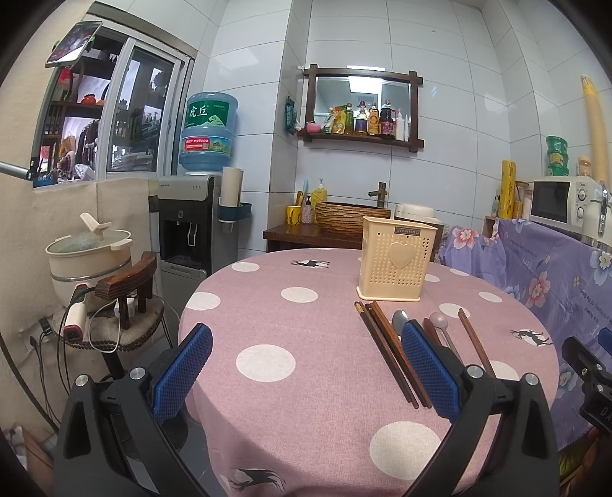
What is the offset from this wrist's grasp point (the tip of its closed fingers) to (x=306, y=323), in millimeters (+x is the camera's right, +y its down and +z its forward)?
(0, 68, 222)

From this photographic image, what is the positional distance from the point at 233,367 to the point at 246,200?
1.008 m

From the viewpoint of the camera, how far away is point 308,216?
4.411 ft

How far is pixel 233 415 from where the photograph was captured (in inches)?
6.87

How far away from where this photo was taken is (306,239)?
3.431 ft

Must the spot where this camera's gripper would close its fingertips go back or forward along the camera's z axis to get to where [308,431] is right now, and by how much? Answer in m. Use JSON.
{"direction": "forward", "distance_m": 0.036}

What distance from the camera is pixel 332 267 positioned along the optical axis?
623 mm

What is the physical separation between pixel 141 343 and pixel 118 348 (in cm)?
6.5

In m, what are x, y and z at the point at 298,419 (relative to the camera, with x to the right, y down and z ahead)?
(-0.008, 0.151, 0.180)

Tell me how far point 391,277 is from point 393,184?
1073 mm

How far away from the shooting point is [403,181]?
1.296 meters

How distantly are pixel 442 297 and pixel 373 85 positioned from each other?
1.394 metres

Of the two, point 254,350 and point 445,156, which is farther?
point 445,156

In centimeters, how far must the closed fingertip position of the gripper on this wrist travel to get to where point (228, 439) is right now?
14.4

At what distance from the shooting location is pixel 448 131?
1128mm

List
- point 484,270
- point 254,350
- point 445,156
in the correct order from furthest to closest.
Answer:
point 445,156, point 484,270, point 254,350

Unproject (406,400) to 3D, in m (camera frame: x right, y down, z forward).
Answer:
(0.106, 0.153, 0.200)

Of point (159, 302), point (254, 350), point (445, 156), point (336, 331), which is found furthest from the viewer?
point (445, 156)

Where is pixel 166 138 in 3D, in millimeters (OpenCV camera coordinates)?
(-721, -611, 941)

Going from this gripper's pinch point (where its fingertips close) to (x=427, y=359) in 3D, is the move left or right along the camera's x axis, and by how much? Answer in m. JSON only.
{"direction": "right", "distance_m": 0.049}

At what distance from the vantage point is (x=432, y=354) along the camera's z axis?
0.078m

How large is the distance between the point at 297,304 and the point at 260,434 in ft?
0.864

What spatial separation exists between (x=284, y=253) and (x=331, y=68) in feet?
4.268

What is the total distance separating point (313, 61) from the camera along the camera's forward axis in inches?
47.31

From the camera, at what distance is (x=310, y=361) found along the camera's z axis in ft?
0.868

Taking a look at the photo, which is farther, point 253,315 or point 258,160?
point 258,160
